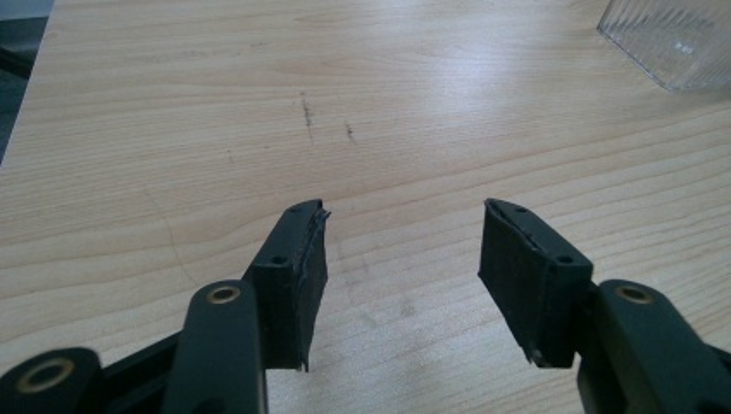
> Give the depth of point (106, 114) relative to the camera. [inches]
Maybe 8.1 in.
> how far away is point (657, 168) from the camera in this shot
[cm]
Roughly 20.4 cm.
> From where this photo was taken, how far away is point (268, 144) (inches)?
7.9 in.
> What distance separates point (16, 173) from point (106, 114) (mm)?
Straight line: 50 mm.
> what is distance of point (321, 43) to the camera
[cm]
Somewhere near 25.3 cm.
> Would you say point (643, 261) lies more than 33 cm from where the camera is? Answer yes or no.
no
